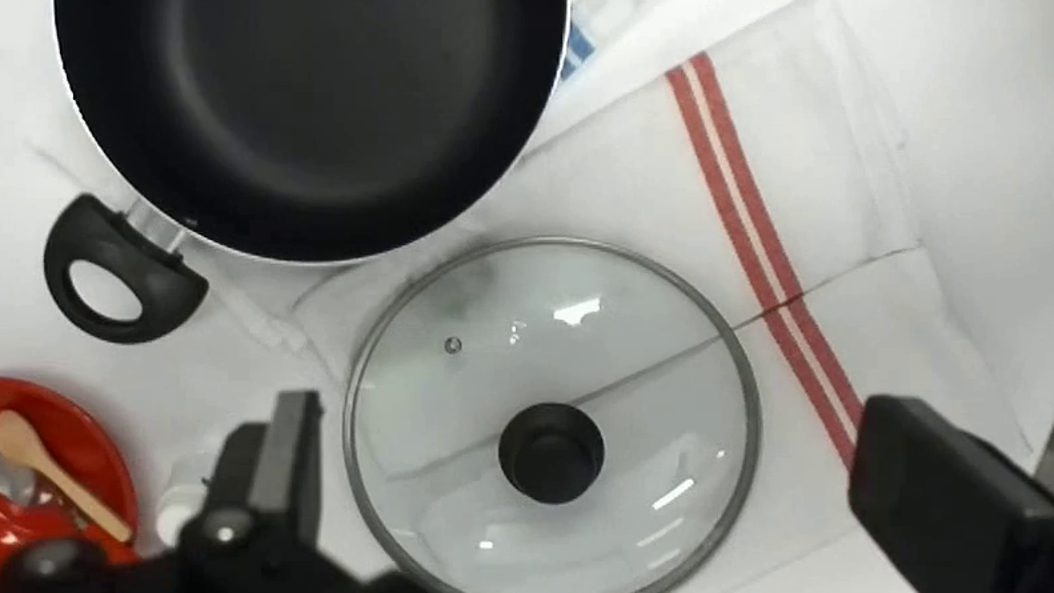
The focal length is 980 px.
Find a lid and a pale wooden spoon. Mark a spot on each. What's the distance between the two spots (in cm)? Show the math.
Lid: at (554, 400), depth ≈ 59.3 cm
Pale wooden spoon: at (16, 440), depth ≈ 60.2 cm
Gap across the image ≈ 33.1 cm
Depth gap = 60.2 - 59.3 = 0.9 cm
Distance = √(gap across the image² + depth gap²) = √(33.1² + 0.9²) = 33.1 cm
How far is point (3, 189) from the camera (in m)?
0.61
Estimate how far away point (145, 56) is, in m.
0.56
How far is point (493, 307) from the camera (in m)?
0.59
